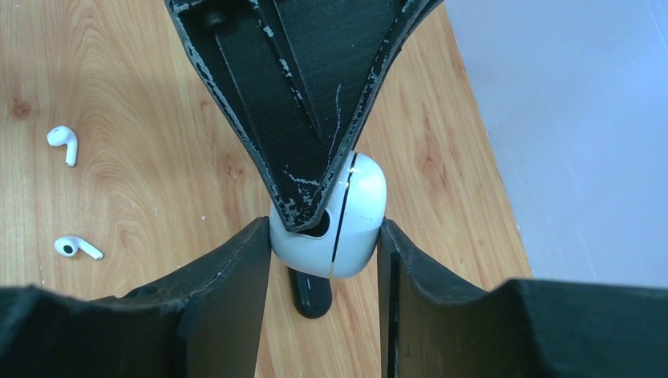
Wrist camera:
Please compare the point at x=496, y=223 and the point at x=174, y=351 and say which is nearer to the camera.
The point at x=174, y=351.
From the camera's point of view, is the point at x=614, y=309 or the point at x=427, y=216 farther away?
The point at x=427, y=216.
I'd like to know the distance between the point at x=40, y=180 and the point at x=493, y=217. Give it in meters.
0.543 meters.
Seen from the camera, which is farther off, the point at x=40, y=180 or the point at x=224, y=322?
The point at x=40, y=180.
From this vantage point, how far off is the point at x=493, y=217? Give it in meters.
0.526 meters.
